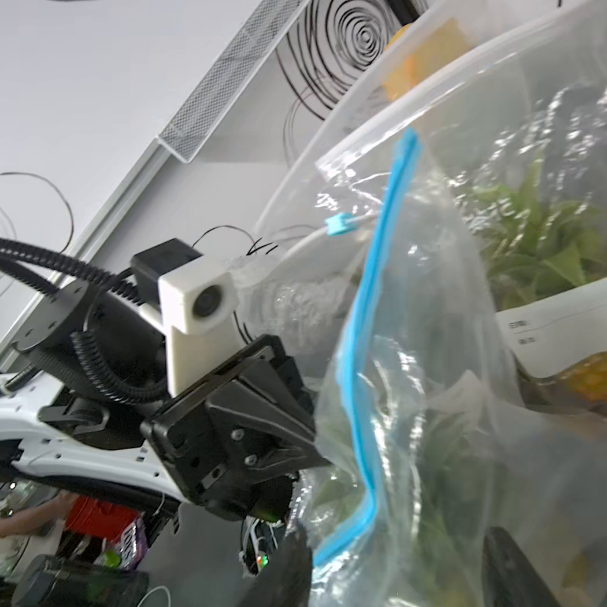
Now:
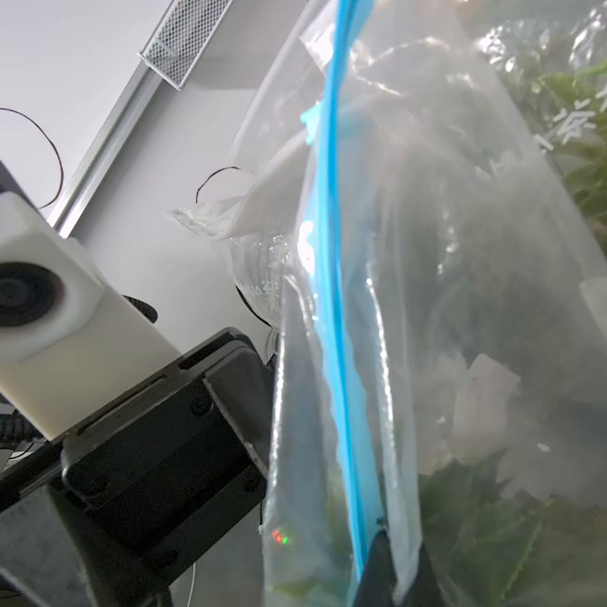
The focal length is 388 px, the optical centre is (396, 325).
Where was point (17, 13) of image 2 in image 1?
[52, 99]
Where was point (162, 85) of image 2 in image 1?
[170, 158]
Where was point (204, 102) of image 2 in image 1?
[206, 172]
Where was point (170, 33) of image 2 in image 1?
[181, 118]
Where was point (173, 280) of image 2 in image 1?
hidden
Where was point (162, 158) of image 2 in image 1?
[164, 217]
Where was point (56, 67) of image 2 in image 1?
[80, 141]
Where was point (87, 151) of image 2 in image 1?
[97, 210]
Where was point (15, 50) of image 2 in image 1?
[45, 127]
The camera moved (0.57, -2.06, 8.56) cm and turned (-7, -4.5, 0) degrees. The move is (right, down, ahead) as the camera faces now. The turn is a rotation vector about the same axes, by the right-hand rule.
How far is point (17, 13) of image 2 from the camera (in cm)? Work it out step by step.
Same point in image 1: (52, 99)
Lens distortion: small, but non-square pixels can throw off triangulation
Depth ≈ 46.8 cm
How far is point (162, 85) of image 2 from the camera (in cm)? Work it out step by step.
Same point in image 1: (170, 158)
Lens distortion: small, but non-square pixels can throw off triangulation
Depth ≈ 54.9 cm
